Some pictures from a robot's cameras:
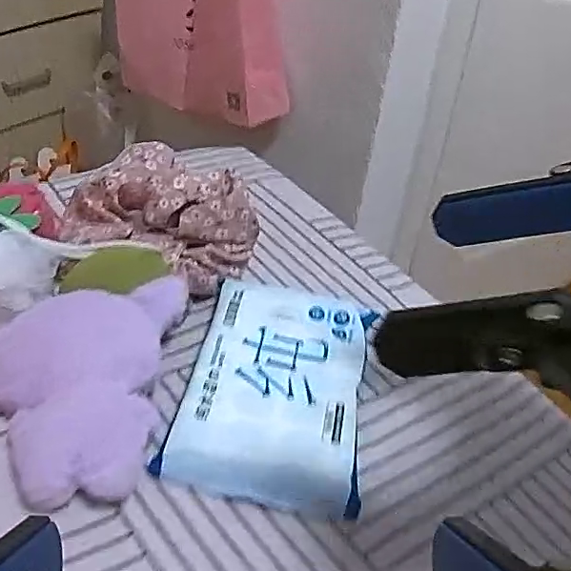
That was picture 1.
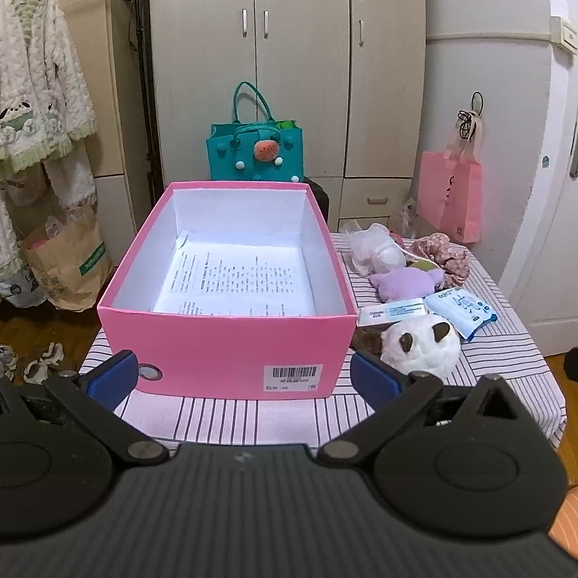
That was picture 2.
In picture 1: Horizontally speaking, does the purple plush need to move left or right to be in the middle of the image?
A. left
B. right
B
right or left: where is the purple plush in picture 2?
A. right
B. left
A
